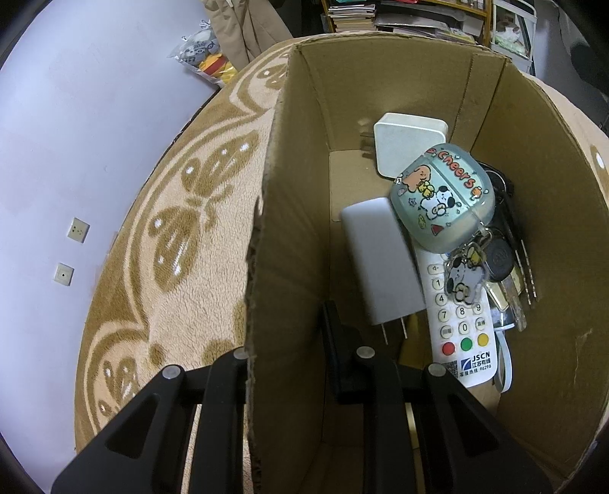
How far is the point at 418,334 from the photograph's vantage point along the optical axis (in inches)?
4.99

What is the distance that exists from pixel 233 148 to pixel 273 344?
0.798 ft

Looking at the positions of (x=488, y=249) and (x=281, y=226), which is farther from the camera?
(x=488, y=249)

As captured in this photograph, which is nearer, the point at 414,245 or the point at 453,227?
the point at 453,227

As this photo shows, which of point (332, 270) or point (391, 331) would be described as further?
point (332, 270)

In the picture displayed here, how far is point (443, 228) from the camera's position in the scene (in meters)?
0.10

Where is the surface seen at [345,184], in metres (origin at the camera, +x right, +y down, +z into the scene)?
(0.035, -0.051, 0.180)

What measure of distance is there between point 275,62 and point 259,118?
0.617 ft

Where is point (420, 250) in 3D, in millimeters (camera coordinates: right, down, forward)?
(71, 1, 126)

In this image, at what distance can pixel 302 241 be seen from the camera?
9.8 cm

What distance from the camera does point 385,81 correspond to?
117 mm

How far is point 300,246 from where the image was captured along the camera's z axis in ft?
0.31

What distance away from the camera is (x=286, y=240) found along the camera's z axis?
3.10 inches

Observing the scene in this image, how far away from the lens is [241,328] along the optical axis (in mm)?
167

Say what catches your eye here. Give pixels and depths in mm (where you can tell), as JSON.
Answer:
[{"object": "charm keychain", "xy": [462, 277], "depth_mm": 106}, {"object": "white remote", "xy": [462, 334], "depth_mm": 100}, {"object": "beige patterned carpet", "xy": [182, 243], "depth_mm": 219}, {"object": "green cartoon case", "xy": [443, 201], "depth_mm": 101}, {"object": "cardboard box", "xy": [533, 243]}]

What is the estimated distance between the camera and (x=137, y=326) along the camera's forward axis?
0.21 metres

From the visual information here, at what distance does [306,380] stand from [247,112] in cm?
31.1

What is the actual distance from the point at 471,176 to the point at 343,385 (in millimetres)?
113
